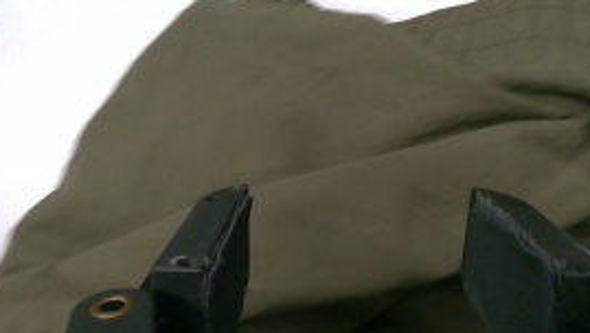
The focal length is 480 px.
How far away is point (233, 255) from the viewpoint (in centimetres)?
8.5

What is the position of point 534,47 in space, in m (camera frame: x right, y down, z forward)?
(0.089, -0.044, 0.175)

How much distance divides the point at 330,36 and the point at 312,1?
0.098m

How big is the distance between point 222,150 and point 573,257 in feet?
0.454

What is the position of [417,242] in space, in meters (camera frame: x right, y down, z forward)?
(0.039, 0.024, 0.148)

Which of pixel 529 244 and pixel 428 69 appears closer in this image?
pixel 529 244

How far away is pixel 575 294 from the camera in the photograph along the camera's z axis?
0.066 meters

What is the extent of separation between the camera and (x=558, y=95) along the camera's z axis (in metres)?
0.164

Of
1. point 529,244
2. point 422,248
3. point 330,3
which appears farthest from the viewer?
point 330,3

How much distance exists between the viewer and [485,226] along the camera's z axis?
92mm

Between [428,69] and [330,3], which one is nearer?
[428,69]

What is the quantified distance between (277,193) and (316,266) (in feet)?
0.094

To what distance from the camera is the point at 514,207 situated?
0.087m

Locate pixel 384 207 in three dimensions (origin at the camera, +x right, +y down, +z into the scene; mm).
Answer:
(29, 13, 155)

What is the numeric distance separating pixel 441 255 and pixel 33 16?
11.96 inches

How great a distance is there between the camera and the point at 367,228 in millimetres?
152

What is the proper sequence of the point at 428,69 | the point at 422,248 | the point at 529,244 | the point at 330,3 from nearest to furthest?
the point at 529,244 → the point at 422,248 → the point at 428,69 → the point at 330,3

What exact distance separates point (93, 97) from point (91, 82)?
13 millimetres

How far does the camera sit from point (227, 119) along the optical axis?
19.1 centimetres

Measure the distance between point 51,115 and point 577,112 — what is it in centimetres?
24.8

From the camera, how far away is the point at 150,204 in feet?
0.609

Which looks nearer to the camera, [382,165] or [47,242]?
[382,165]

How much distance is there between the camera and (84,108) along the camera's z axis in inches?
10.16
